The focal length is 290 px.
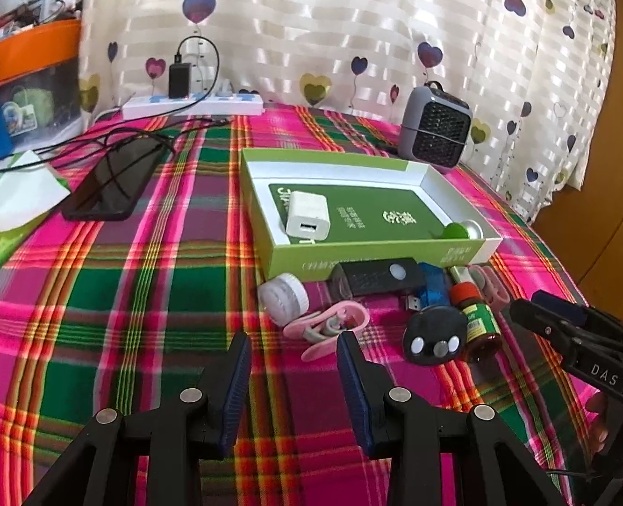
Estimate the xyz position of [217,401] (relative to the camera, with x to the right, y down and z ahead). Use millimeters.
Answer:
(-26, 42, 71)

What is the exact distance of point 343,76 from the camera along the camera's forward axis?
53.4cm

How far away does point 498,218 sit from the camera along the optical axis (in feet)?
1.234

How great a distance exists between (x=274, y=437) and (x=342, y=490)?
4.4 centimetres

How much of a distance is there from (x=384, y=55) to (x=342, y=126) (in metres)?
0.217

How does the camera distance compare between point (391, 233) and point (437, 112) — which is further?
point (437, 112)

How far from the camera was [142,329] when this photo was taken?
14.2cm

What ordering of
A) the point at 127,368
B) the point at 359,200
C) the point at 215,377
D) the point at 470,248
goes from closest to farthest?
the point at 215,377 → the point at 127,368 → the point at 470,248 → the point at 359,200

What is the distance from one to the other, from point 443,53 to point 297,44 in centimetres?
34.1

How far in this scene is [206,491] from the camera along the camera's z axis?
3.50 inches

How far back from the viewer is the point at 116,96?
1.419 feet

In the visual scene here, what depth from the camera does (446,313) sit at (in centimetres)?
16.2

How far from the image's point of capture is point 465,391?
0.510 feet

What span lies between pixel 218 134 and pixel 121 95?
320 millimetres

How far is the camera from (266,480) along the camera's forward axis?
100mm

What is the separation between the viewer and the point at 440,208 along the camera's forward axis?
33.2 centimetres

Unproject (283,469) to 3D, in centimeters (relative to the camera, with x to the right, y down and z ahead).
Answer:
(-1.1, 10.1, 10.6)

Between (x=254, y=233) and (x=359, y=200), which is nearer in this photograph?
(x=254, y=233)

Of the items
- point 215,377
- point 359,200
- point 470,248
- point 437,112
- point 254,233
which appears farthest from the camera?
point 437,112

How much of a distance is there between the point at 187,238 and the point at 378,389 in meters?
0.176

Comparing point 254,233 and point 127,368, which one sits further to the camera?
point 254,233

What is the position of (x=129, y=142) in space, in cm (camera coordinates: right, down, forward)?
(-22.3, -14.1, 28.8)

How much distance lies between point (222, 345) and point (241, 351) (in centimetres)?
6.1
